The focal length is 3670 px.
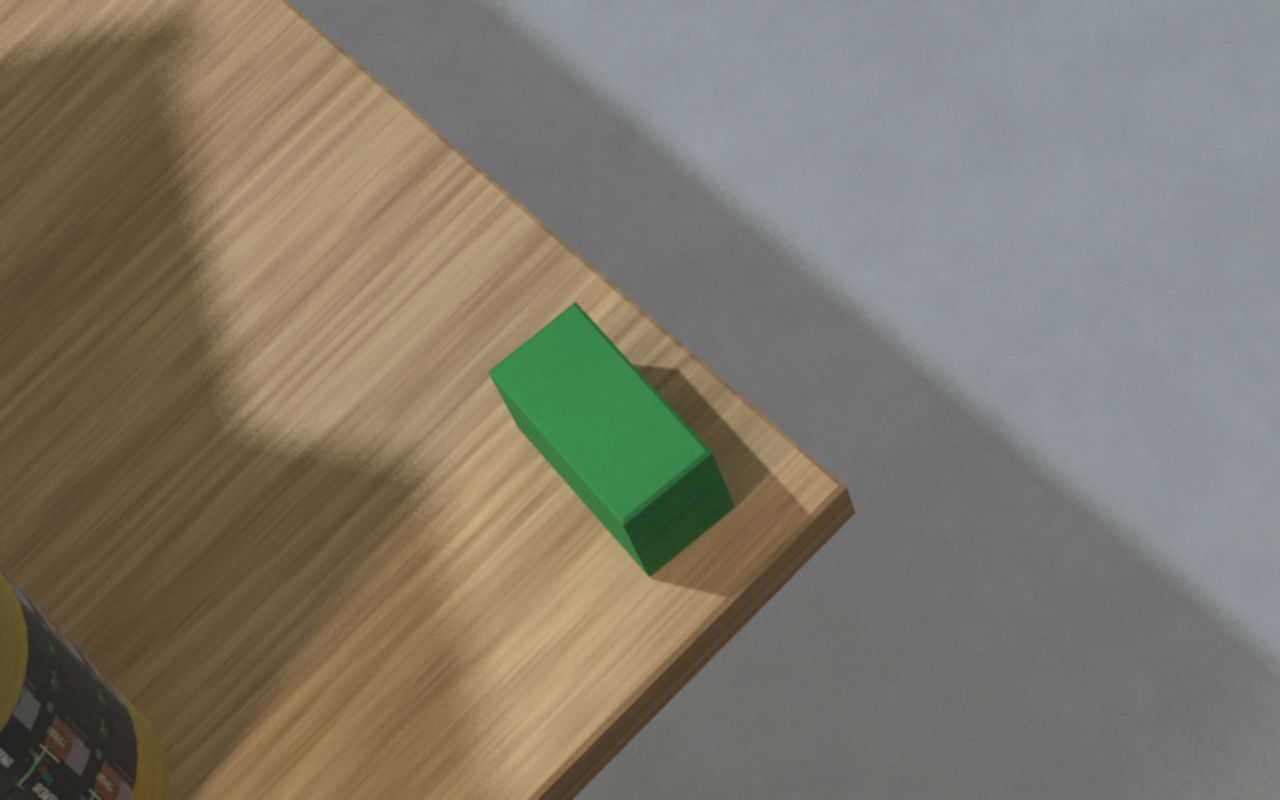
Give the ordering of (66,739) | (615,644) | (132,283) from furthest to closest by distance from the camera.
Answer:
1. (132,283)
2. (615,644)
3. (66,739)

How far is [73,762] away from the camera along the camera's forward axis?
118.6 cm

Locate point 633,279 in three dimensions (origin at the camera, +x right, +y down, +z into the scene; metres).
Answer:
(-0.004, -0.075, 2.271)

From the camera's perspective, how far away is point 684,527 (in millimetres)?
1266

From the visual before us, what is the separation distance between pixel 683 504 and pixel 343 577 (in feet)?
0.434

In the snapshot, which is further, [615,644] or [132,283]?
[132,283]

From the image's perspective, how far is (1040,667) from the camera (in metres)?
2.131

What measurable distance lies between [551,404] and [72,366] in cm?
20.5

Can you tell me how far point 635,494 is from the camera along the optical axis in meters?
1.233

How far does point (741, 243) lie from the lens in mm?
2267

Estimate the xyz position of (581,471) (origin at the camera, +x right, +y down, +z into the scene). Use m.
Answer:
(-0.020, 0.024, 1.239)

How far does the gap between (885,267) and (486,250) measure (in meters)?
0.929

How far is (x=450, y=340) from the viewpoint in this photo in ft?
4.357

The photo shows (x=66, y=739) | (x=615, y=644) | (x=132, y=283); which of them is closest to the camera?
(x=66, y=739)

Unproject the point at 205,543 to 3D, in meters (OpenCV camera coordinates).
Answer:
(-0.156, 0.051, 1.314)

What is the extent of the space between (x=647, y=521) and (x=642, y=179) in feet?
3.509

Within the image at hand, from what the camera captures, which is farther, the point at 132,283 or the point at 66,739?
the point at 132,283

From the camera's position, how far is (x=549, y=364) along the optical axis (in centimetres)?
125.7

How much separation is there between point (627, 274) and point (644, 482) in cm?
104.4

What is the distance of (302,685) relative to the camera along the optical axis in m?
1.287

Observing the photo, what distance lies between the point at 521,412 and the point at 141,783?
180 mm

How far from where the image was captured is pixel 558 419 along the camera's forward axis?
1248 millimetres
